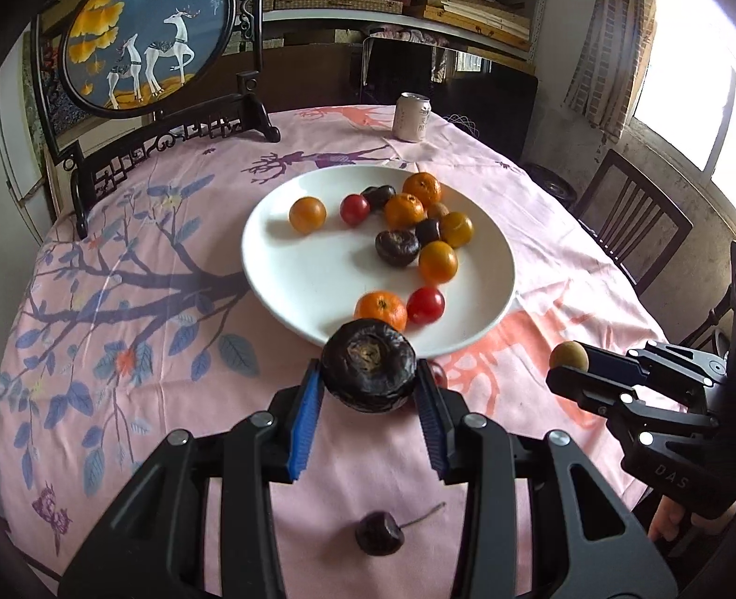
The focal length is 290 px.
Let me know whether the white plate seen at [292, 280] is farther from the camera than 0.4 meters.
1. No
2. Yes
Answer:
1
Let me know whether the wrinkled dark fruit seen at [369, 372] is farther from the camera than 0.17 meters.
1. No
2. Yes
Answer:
1
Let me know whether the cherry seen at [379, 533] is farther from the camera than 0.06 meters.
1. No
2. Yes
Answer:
2
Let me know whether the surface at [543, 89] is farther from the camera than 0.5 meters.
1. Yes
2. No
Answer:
1
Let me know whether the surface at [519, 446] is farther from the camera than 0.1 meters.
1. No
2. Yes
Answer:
1
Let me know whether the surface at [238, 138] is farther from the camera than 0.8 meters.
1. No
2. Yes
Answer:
1
